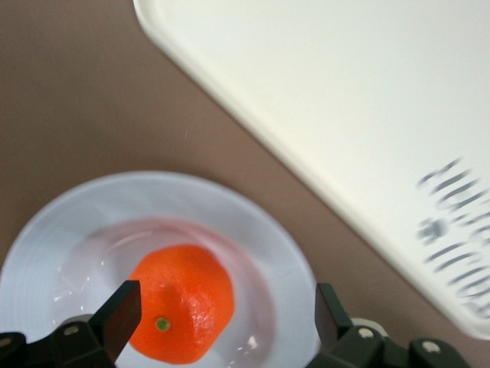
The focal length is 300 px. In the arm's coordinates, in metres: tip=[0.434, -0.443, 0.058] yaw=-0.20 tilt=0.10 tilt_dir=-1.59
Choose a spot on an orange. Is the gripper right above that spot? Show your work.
Orange: at (187, 304)
Where the gripper would land: (231, 262)
Gap right in the image ≈ -0.024 m
Gap up in the image ≈ -0.005 m
Image right, in the arm's axes = (cos(yaw), sin(yaw)) = (cos(-0.20), sin(-0.20)) = (0.980, -0.199)
Image up, in the arm's axes = (-sin(yaw), cos(yaw)) = (0.199, 0.980)
Move = gap right × image right + gap up × image up = -0.024 × (0.980, -0.199) + (-0.005) × (0.199, 0.980) = (-0.025, 0.000) m
New position = tip + move = (0.434, -0.443) + (-0.025, 0.000) = (0.409, -0.443) m
Distance to move = √((-0.025)² + 0.000²) = 0.025 m
Lined up (within 0.02 m)? 0.025 ≥ 0.02, so no
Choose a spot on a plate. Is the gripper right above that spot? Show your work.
Plate: at (84, 243)
Where the gripper would land: (231, 262)
Gap right in the image ≈ -0.099 m
Gap up in the image ≈ 0.019 m
Image right, in the arm's axes = (cos(yaw), sin(yaw)) = (cos(-0.20), sin(-0.20)) = (0.980, -0.199)
Image up, in the arm's axes = (-sin(yaw), cos(yaw)) = (0.199, 0.980)
Move = gap right × image right + gap up × image up = -0.099 × (0.980, -0.199) + 0.019 × (0.199, 0.980) = (-0.093, 0.038) m
New position = tip + move = (0.434, -0.443) + (-0.093, 0.038) = (0.341, -0.405) m
Distance to move = √((-0.093)² + 0.038²) = 0.100 m
Lined up (within 0.02 m)? 0.100 ≥ 0.02, so no
